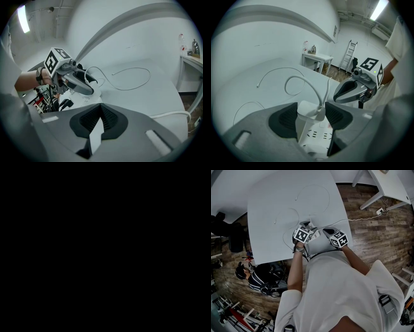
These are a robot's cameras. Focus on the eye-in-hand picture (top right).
[INFO] camera-nearest of the stepladder at 348,55 and the charger at 307,111: The charger.
[INFO] the side table at 317,58 range from camera: 93 centimeters.
[INFO] front-most of the point at 346,47, the point at 307,67: The point at 307,67.
[INFO] the point at 329,44 depth estimate: 211 centimeters.
[INFO] the point at 338,63 distance to camera: 283 centimeters.
[INFO] front-most of the point at 306,74, the point at 347,73: The point at 306,74.
[INFO] the point at 316,56 z distance from camera: 95 centimeters.
